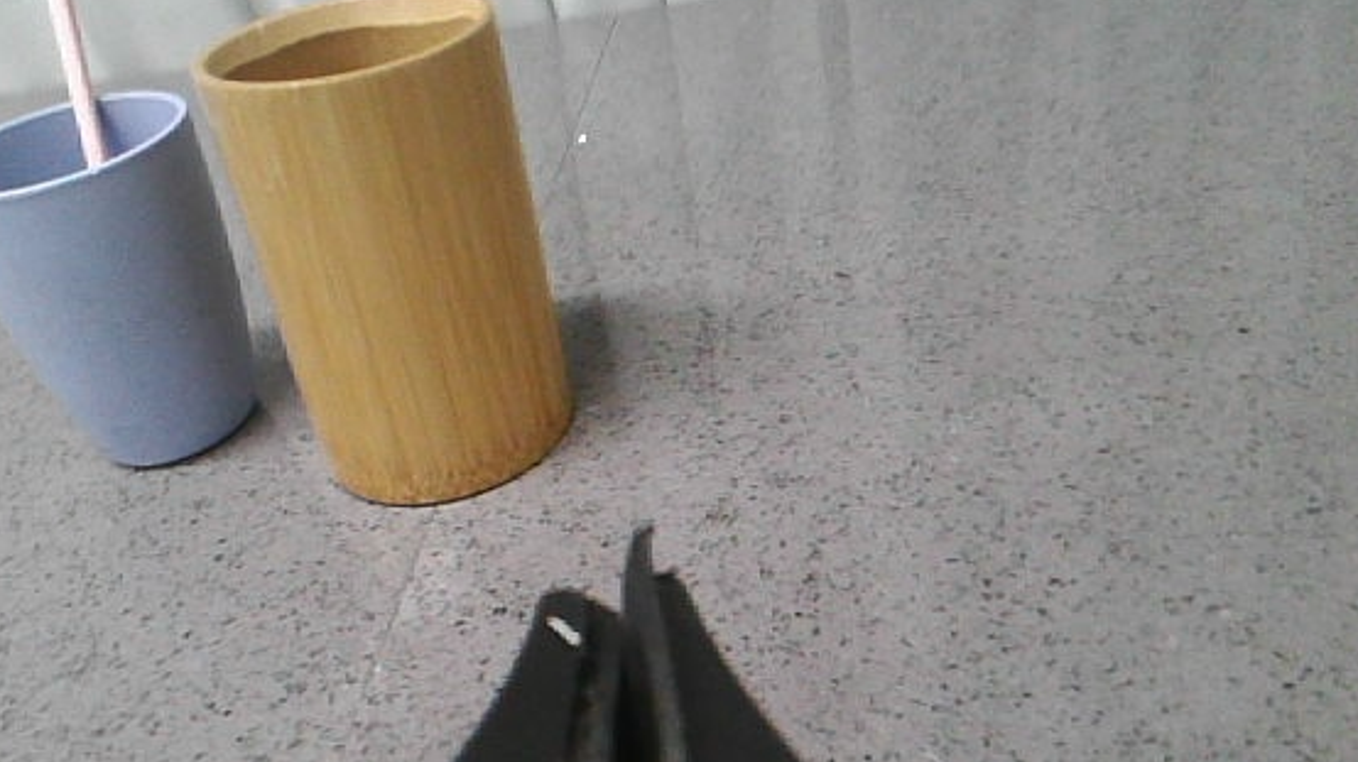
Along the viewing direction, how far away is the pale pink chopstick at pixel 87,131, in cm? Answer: It's roughly 39.1 cm from the lens.
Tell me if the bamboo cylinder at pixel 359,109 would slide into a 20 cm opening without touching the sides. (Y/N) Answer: Y
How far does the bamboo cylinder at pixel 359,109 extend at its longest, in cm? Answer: That's around 15.1 cm.
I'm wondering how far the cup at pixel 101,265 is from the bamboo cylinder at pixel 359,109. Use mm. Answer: About 107 mm apart.
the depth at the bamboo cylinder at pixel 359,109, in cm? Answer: 29.6 cm from the camera.
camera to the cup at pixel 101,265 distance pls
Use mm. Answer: It's 351 mm away.
